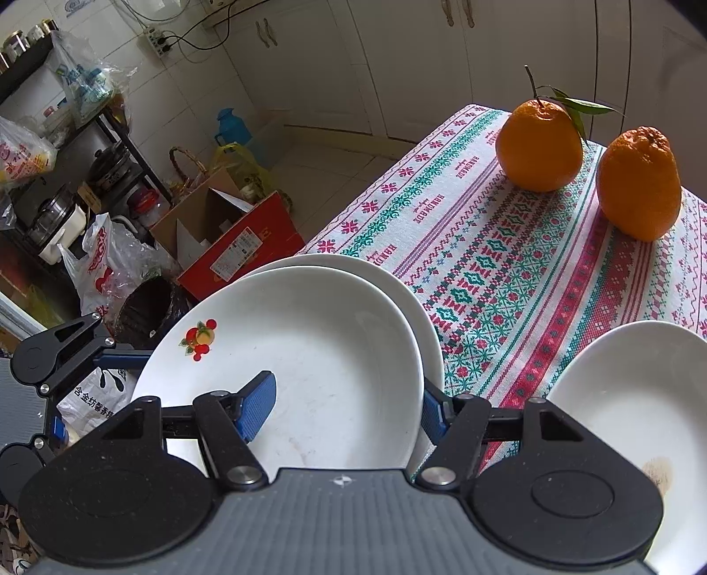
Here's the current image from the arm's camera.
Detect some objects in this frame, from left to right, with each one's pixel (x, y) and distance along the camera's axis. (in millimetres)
- white plastic bag: [101, 395], 607 mm
- metal cooking pot: [111, 164], 997 mm
- white plastic bag: [115, 262], 882 mm
- wicker basket: [179, 191], 1084 mm
- blue plastic jug: [233, 129], 1308 mm
- yellow plastic bag: [240, 164], 1065 mm
- red cardboard box: [241, 242], 724 mm
- orange fruit: [539, 148], 201 mm

